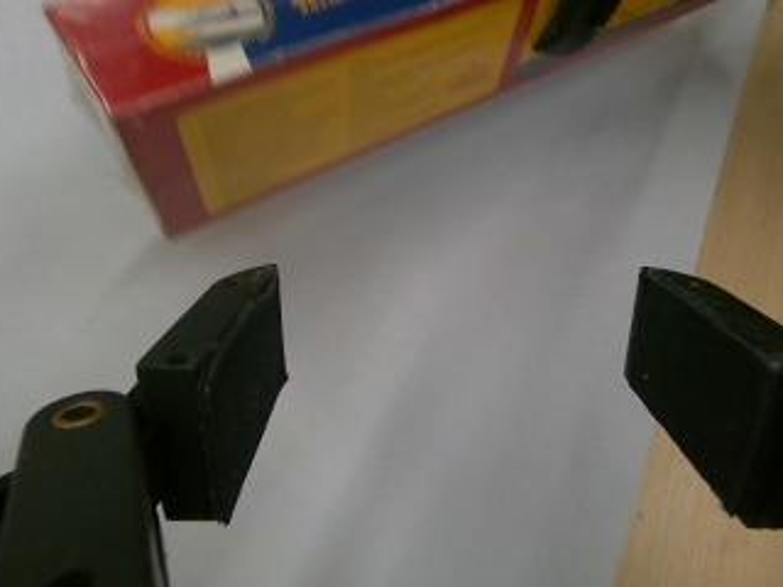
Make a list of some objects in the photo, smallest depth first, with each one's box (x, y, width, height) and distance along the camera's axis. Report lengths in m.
black plastic object: [132, 267, 154, 256]; 0.087 m
red and yellow box: [46, 0, 664, 235]; 0.162 m

